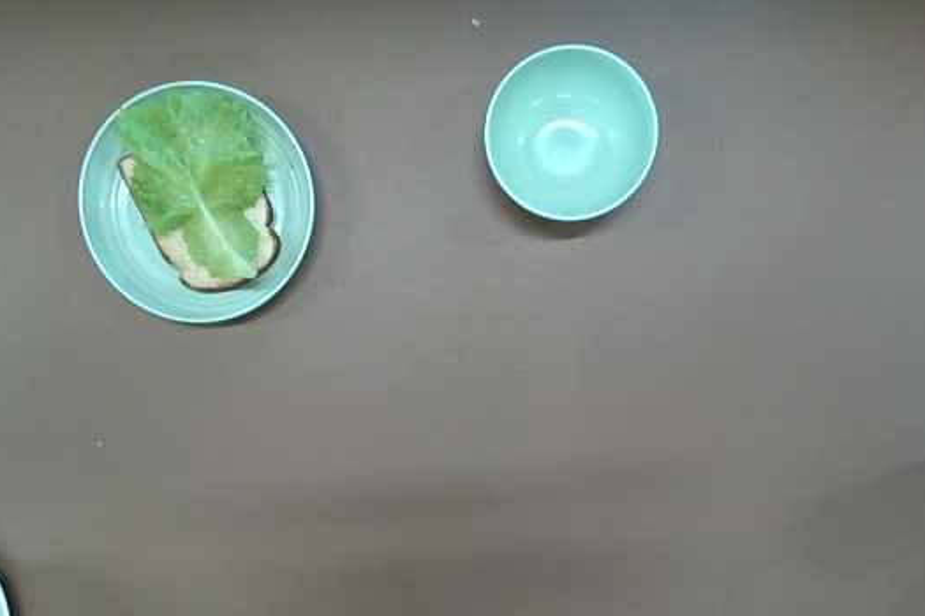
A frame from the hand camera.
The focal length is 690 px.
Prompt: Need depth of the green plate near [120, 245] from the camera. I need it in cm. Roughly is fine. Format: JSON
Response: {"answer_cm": 58}

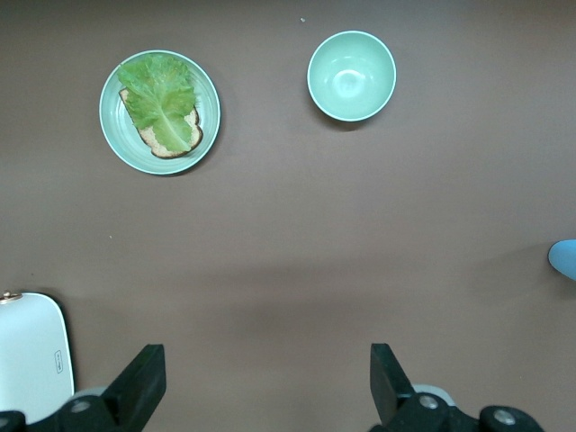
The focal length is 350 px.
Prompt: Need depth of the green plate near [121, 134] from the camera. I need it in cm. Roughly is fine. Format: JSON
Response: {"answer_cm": 58}

